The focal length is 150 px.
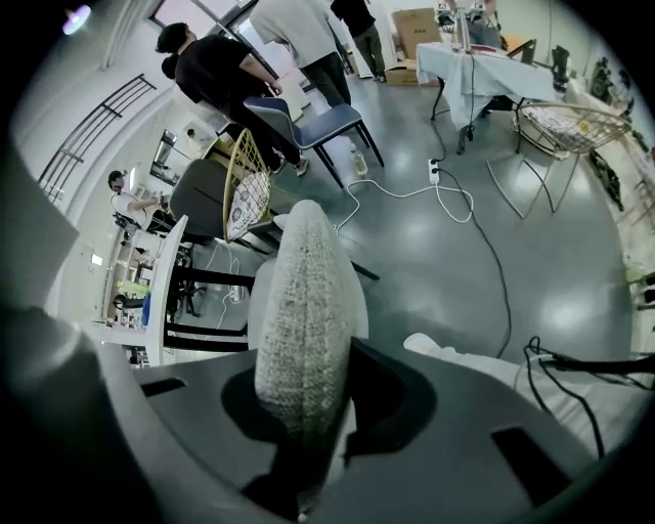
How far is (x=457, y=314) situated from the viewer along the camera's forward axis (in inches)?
23.58

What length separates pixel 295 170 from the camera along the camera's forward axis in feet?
4.76

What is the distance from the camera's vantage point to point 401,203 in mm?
866

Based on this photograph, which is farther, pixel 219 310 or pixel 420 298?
pixel 219 310

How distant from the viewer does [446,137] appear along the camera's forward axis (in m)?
0.81

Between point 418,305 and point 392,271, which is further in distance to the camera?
point 392,271

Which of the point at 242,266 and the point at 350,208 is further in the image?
the point at 242,266

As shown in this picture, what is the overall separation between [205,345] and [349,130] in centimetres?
203.7

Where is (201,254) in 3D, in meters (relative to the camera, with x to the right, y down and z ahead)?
(-2.113, -0.132, 2.079)

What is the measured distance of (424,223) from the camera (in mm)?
779

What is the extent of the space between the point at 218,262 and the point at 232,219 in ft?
4.18

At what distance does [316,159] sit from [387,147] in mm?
685

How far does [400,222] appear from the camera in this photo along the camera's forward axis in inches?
33.10

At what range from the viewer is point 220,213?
784 millimetres

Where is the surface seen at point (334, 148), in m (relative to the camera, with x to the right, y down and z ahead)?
(0.030, -1.090, 1.286)

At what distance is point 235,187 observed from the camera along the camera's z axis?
0.81 m

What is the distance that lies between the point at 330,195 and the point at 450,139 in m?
1.05
